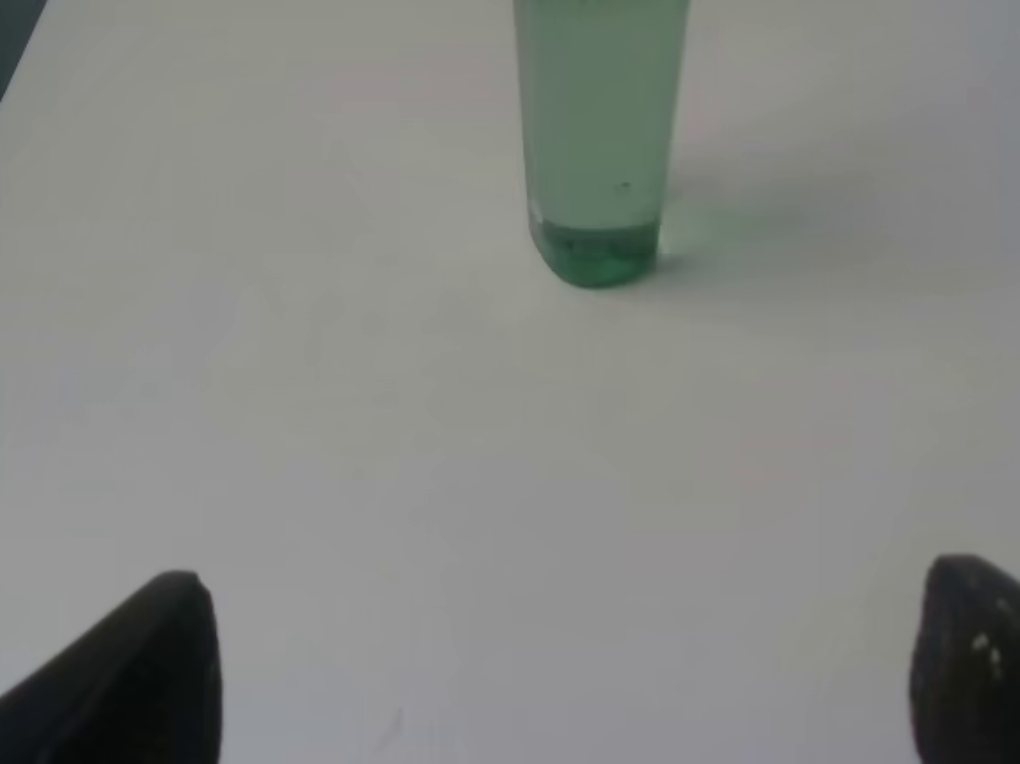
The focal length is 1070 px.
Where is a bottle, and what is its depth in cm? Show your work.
Pixel: (600, 100)
Endpoints: (520, 101), (676, 101)
Apparent span = 676 - 520 = 156 px
Physical span ≈ 6.3 cm
Distance = focal length × physical span / apparent span = 1070 × 6.3 / 156 = 43.2 cm
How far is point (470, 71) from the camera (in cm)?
59.7
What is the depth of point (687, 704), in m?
0.384
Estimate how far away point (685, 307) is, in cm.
49.6
